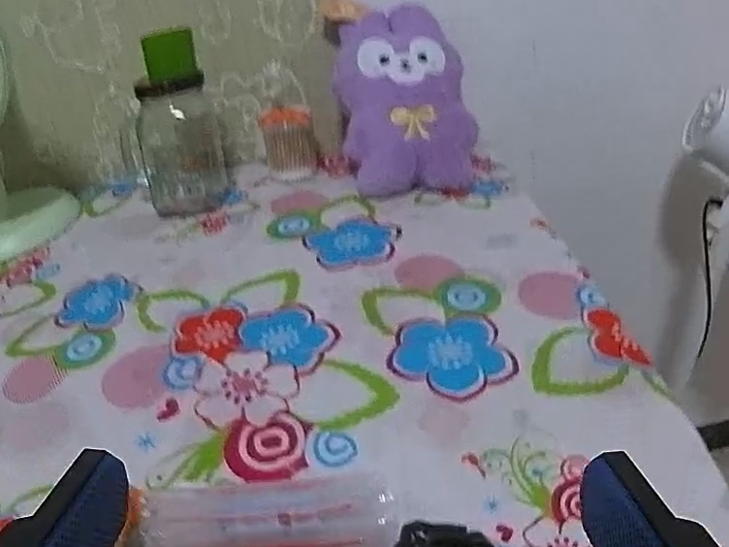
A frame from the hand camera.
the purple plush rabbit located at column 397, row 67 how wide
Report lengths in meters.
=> Maybe 0.120m.
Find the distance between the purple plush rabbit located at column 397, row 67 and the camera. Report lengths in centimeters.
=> About 57.0cm from the camera.
